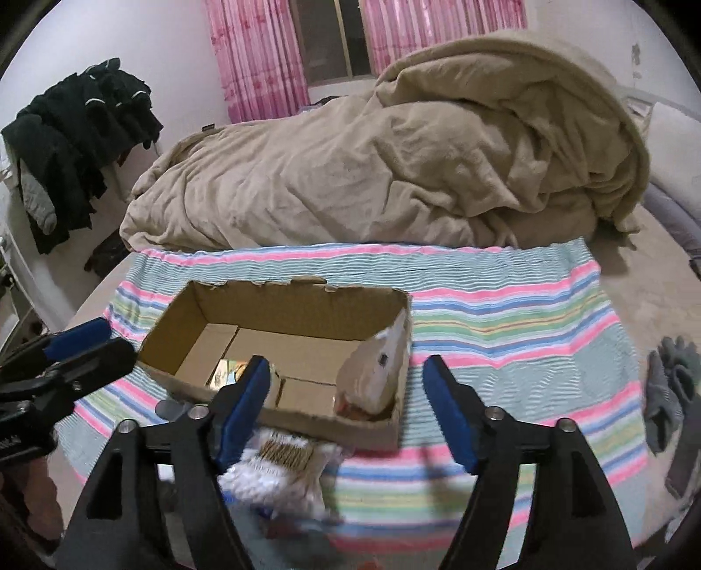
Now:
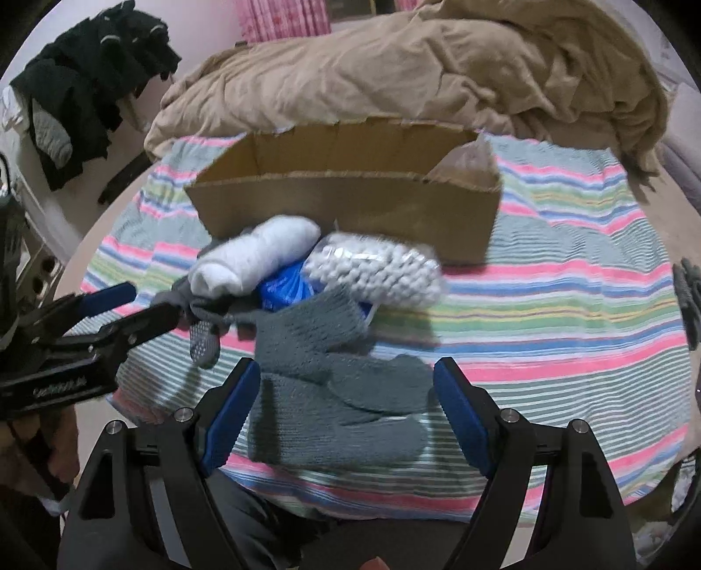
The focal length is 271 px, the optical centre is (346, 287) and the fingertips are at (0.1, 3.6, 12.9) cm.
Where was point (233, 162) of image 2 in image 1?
[176, 318]
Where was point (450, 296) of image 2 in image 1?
[357, 482]
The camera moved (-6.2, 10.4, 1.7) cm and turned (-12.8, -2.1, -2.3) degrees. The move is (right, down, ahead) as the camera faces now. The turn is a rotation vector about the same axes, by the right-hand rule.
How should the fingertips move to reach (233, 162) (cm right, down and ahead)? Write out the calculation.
In image 1: (176, 318)
Lens distortion: too large to triangulate
Estimated depth ≈ 25.6 cm
Right of the camera ≈ -12.4 cm
Down from the camera ≈ -13.8 cm
Offset = (right, down, depth) − fingertips = (-12.4, -13.8, 25.6) − (0.1, 3.6, 12.9) = (-12.5, -17.4, 12.7) cm
Would closing now pinch that exact spot? no
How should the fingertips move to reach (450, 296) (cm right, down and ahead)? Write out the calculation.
In image 1: (357, 482)
Lens distortion: too large to triangulate
Estimated depth ≈ 18.0 cm
Right of the camera ≈ 7.3 cm
Down from the camera ≈ 0.6 cm
Offset = (right, down, depth) − fingertips = (7.3, 0.6, 18.0) − (0.1, 3.6, 12.9) = (7.2, -3.0, 5.1) cm
Would closing now pinch that exact spot? no
